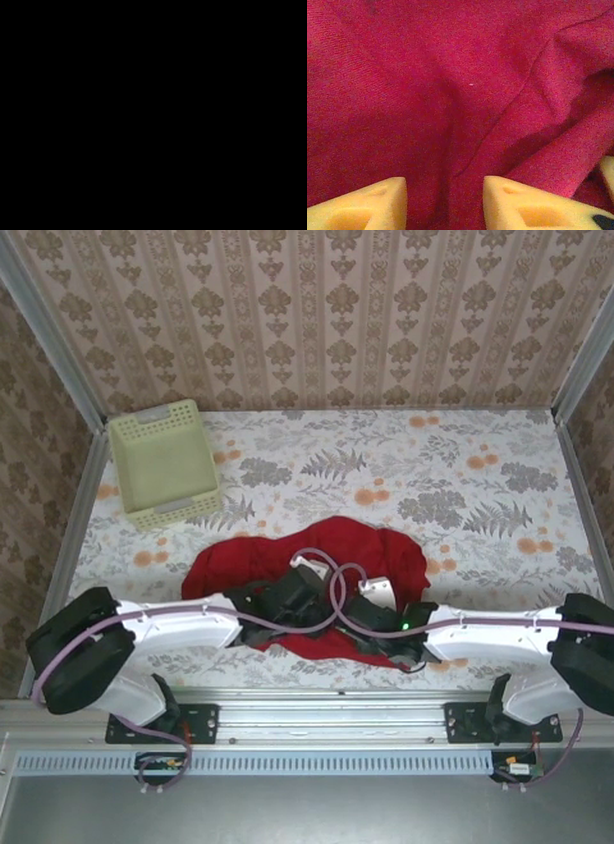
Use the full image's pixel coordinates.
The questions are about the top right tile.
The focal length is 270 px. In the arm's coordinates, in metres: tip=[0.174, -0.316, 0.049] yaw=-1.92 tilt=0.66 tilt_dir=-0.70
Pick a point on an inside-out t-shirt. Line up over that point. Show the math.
Inside-out t-shirt: pixel (424, 61)
Where the gripper would land: (433, 180)
Error right in the picture ≈ -0.004 m
Error up in the picture ≈ 0.047 m
Picture right, in the arm's axes = (cos(yaw), sin(yaw)) = (cos(-1.92), sin(-1.92)) = (-0.342, -0.940)
Picture up, in the arm's axes = (-sin(yaw), cos(yaw)) = (0.940, -0.342)
Move = error right * picture right + error up * picture up = -0.004 * (-0.342, -0.940) + 0.047 * (0.940, -0.342) = (0.046, -0.012) m
Target = tip + move = (0.174, -0.316) + (0.046, -0.012) = (0.220, -0.328) m
Length of the move = sqrt(0.046^2 + (-0.012)^2) = 0.048 m
Already lined up (within 0.02 m)? 0.048 >= 0.02, so no
